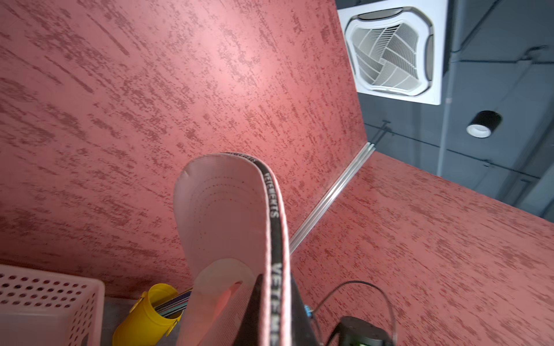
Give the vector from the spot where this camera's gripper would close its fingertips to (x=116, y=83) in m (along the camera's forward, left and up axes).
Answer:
(0.256, 0.287, 0.200)

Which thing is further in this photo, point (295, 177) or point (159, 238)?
point (295, 177)

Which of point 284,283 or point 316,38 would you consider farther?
point 316,38

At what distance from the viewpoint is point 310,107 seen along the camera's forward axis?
0.626m

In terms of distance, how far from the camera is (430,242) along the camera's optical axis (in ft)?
2.163

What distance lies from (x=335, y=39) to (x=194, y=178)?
616 mm

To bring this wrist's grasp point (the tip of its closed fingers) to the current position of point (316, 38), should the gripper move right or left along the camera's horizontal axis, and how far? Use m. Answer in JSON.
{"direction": "right", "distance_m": 0.114}

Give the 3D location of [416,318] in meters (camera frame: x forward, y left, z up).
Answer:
(0.586, -0.429, -0.416)

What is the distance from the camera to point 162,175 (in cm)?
46.2

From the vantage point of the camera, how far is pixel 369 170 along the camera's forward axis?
0.902 metres

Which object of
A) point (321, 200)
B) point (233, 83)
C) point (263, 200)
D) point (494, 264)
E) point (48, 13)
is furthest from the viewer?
point (321, 200)

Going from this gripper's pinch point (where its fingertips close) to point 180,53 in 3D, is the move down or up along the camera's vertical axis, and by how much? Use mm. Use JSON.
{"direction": "up", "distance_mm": 269}

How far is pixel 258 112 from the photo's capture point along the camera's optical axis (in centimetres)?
53.0

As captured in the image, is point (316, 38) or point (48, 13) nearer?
point (48, 13)

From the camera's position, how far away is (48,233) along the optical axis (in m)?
0.390

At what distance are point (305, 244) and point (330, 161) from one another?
0.370 metres

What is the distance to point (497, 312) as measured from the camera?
519mm

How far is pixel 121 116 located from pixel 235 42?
0.273 metres

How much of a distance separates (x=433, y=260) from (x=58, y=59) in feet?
3.328

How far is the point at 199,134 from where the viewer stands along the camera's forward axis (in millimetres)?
470

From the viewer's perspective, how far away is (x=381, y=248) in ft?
2.377

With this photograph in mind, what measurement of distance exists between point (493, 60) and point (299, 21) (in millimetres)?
2065

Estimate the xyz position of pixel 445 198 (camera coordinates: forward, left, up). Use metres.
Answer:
(0.700, -0.614, -0.089)

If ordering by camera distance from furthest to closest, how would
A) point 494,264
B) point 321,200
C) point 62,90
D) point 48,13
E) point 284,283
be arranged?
point 321,200, point 494,264, point 62,90, point 48,13, point 284,283

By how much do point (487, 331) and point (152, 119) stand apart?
37.72 inches

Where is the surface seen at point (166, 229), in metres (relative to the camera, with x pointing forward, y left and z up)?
(0.529, 0.294, -0.148)

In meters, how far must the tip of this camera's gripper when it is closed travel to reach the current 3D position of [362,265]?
0.765
